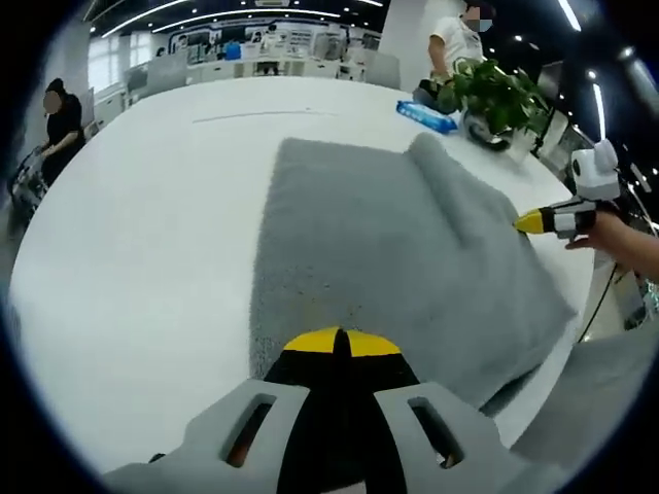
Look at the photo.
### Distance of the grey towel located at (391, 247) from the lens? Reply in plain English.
Estimated at 16.9 centimetres.

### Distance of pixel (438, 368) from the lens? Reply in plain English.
Estimated at 11.3 centimetres.

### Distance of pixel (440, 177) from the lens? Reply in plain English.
Estimated at 23.9 centimetres.

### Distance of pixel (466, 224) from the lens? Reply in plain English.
Estimated at 19.9 centimetres.

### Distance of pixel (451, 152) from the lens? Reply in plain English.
Estimated at 38.5 centimetres.

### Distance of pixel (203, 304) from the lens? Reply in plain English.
Estimated at 11.8 centimetres.

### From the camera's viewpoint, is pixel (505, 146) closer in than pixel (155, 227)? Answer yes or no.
No.

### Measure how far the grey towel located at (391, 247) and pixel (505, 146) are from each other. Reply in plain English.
Looks like 63.6 centimetres.

